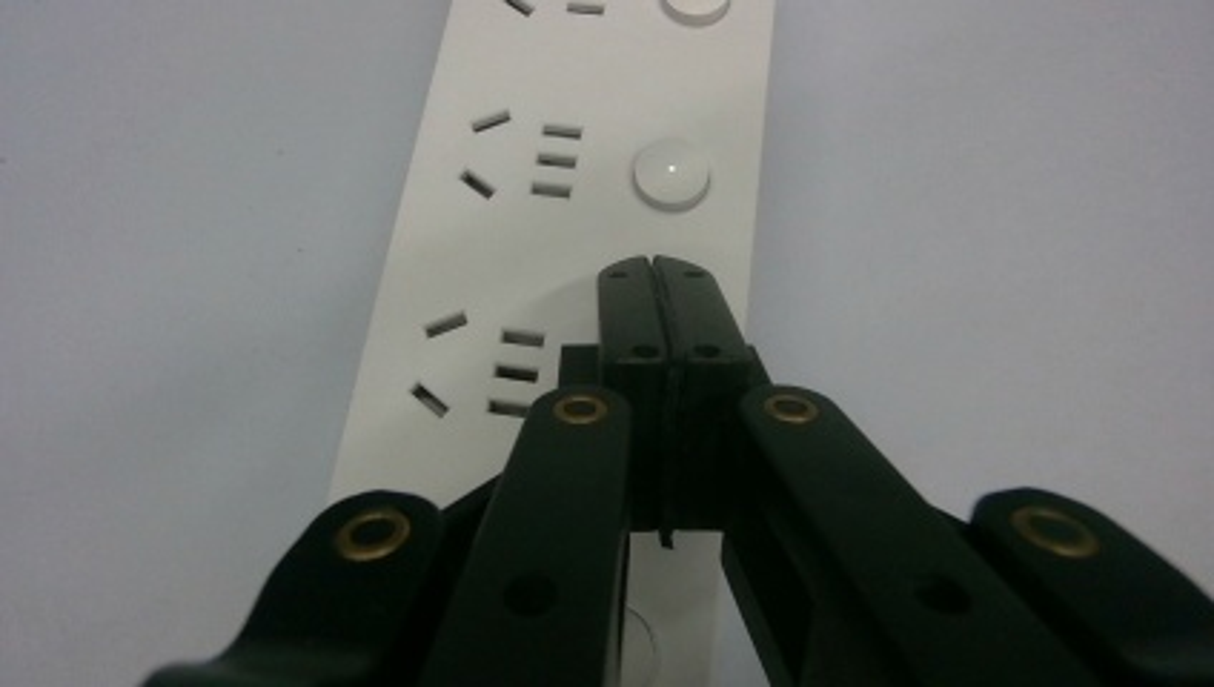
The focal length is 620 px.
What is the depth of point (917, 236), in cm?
14.9
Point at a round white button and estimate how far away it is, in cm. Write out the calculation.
Pixel: (671, 173)
Edges: (634, 174), (708, 174)
Apparent size = 708 - 634 = 74 px
Real size ≈ 1.4 cm
Distance = focal length * real size / apparent size = 620 * 1.4 / 74 = 11.7 cm
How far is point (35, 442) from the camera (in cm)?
14.1
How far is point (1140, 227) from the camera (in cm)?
14.8
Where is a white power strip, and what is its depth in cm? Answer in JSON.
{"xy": [582, 167], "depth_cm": 12.1}
